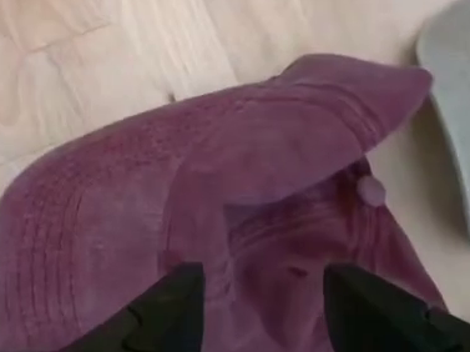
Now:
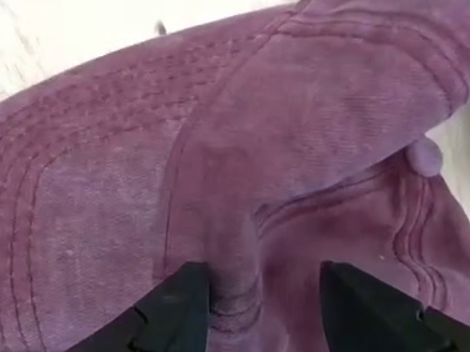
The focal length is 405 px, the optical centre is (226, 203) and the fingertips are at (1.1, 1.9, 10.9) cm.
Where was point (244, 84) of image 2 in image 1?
[226, 133]
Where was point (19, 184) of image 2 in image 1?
[68, 198]
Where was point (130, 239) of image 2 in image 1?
[142, 238]
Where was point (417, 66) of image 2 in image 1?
[336, 119]
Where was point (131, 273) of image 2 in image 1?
[142, 264]
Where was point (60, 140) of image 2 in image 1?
[98, 170]
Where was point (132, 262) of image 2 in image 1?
[144, 256]
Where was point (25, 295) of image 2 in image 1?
[66, 278]
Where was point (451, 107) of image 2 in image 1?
[364, 147]
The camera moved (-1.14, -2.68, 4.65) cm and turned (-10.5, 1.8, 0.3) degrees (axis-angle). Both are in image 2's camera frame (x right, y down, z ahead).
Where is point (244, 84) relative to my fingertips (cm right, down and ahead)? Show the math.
Same point in image 1: (226, 133)
Lens distortion: small
With the camera's turn undone = (226, 133) rotated by (10.5, -1.8, -0.3) degrees = (212, 53)
Parallax in x = 212 − 244 = -32 px
Pixels from centre = 212 − 226 = -14 px
Depth = (focal length × move right − pixels from centre × move ahead) ÷ parallax = (405 × (-1.14) − (-14) × 4.65) ÷ (-32) = (-461.7 − (-65.1)) ÷ (-32) = -396.6 ÷ (-32) = 12.4 cm
Right of the camera = (x − centre x) × depth ÷ focal length = (244 − 226) × 12.4 ÷ 405 = 0.6 cm
Down from the camera = (y − centre y) × depth ÷ focal length = (84 − 203) × 12.4 ÷ 405 = -3.6 cm
From the fingertips = (right, down, depth) − fingertips = (0.6, -3.6, 12.4) − (1.1, 1.9, 10.9) = (-0.5, -5.5, 1.5) cm
Between the fingers? no
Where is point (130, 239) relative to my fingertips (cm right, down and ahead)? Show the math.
Same point in image 1: (142, 238)
Lens distortion: small
With the camera's turn undone = (142, 238) rotated by (10.5, -1.8, -0.3) degrees = (129, 164)
Parallax in y = 164 − 239 = -75 px
Pixels from centre = 164 − 203 = -39 px
Depth = (focal length × move down − pixels from centre × move ahead) ÷ parallax = (405 × (-2.68) − (-39) × 4.65) ÷ (-75) = (-1085.4 − (-181.35)) ÷ (-75) = -904.05 ÷ (-75) = 12.1 cm
Right of the camera = (x − centre x) × depth ÷ focal length = (130 − 226) × 12.1 ÷ 405 = -2.9 cm
Down from the camera = (y − centre y) × depth ÷ focal length = (239 − 203) × 12.1 ÷ 405 = 1.1 cm
From the fingertips = (right, down, depth) − fingertips = (-2.9, 1.1, 12.1) − (1.1, 1.9, 10.9) = (-4.0, -0.8, 1.2) cm
Between the fingers? maybe
